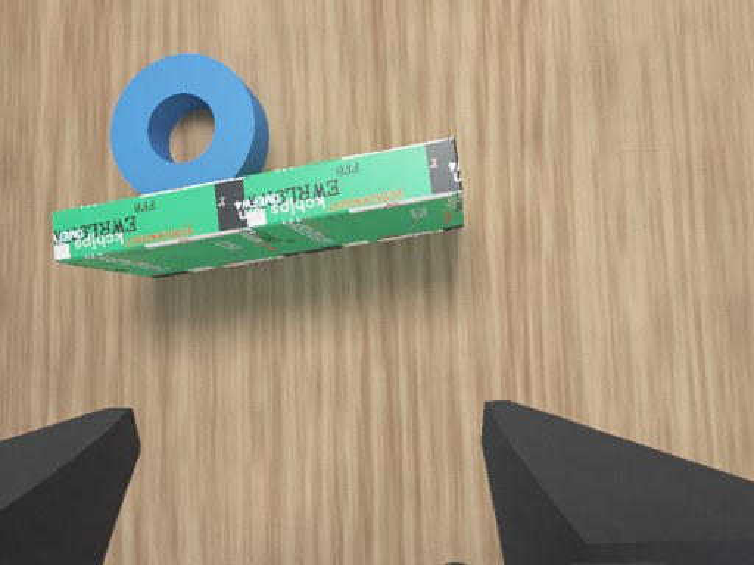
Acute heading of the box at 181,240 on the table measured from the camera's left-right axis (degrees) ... 8
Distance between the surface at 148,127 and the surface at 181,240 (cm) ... 8.9
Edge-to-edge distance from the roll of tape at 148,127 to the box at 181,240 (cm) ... 0.9
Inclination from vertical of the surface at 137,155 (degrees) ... 90
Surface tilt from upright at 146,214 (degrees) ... 90
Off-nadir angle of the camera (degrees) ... 10
